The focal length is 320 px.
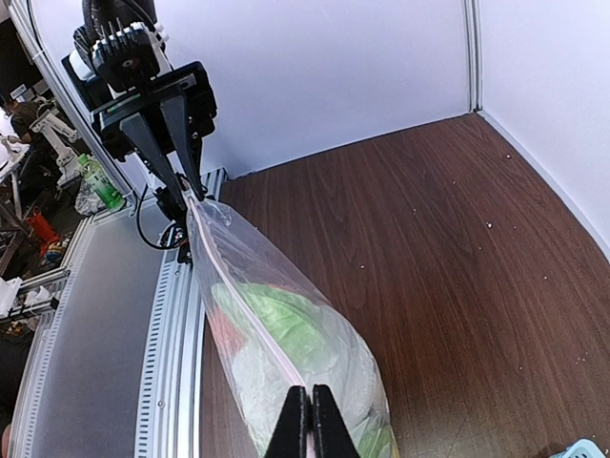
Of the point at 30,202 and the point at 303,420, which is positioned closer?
the point at 303,420

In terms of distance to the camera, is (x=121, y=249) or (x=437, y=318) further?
(x=121, y=249)

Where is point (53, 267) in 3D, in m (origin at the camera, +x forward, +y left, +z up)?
(2.123, 2.160, -0.342)

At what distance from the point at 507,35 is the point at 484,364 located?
64.4 centimetres

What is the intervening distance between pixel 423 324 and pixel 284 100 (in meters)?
0.578

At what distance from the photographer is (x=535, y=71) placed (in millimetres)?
482

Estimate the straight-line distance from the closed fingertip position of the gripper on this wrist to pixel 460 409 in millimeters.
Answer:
352

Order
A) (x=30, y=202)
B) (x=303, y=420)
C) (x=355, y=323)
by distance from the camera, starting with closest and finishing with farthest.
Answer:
(x=303, y=420), (x=355, y=323), (x=30, y=202)

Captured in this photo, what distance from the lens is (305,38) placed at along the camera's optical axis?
0.631 meters

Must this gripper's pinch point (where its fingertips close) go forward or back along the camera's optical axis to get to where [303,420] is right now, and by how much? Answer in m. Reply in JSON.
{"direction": "back", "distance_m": 0.021}

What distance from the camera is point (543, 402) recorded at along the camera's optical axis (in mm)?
297

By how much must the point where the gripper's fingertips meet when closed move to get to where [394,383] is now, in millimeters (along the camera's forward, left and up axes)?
(293, -110, -152)

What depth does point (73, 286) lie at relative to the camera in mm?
708

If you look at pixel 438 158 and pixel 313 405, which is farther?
pixel 438 158

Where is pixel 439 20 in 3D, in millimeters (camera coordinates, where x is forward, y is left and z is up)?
(617, -309, 489)

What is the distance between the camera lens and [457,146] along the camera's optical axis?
668 mm

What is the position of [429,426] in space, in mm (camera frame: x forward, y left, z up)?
(331, -149, -247)

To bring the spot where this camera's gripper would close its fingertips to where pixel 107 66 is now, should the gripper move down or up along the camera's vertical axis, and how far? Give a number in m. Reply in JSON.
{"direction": "up", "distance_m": 0.147}

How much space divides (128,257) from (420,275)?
0.668 meters

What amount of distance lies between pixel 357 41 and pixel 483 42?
12.51 inches

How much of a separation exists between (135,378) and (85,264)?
1.495 feet

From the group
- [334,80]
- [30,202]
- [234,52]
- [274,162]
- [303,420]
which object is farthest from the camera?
[30,202]

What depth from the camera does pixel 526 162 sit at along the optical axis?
577 millimetres

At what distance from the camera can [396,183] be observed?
2.093 ft

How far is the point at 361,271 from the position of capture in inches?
20.49

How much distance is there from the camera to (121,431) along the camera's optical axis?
0.412 meters

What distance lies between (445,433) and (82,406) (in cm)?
63.4
